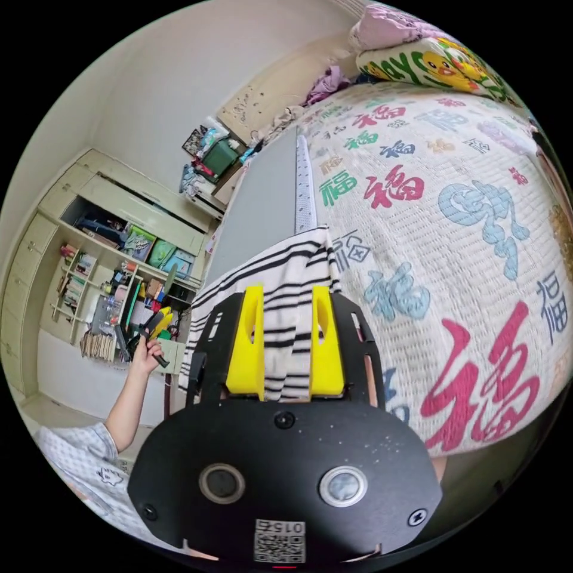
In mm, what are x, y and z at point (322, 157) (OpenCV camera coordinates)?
(121, -487, 495)

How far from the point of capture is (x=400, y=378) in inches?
7.12

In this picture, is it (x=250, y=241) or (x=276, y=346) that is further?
(x=250, y=241)

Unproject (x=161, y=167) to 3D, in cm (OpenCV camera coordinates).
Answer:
(-205.2, -201.3, 182.6)

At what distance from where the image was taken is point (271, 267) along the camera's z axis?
1.187 ft

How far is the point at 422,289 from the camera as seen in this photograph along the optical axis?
19.7 centimetres

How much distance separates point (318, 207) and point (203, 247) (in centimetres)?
286.1

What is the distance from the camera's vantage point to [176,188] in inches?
88.38

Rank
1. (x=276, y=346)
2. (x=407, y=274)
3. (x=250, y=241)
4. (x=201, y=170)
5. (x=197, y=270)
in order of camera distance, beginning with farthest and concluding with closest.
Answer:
(x=197, y=270) > (x=201, y=170) > (x=250, y=241) > (x=276, y=346) > (x=407, y=274)

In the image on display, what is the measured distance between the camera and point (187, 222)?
8.218 feet

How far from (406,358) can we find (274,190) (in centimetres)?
69.1

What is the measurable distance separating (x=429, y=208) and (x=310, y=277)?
0.26m

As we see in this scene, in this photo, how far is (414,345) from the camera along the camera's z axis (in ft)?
0.60

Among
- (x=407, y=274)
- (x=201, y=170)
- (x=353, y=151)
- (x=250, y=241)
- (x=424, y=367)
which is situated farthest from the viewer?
(x=201, y=170)

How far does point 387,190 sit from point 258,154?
4.848ft

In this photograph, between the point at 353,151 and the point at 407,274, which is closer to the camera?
the point at 407,274

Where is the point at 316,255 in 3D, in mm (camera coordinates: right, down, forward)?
(54, -76, 337)

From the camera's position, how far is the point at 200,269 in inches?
103.47

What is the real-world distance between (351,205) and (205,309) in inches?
21.37

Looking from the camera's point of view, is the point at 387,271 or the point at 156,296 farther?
the point at 156,296

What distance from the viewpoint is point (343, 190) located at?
36.4 cm

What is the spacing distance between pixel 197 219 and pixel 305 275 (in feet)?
10.31

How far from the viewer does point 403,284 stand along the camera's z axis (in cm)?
21.7
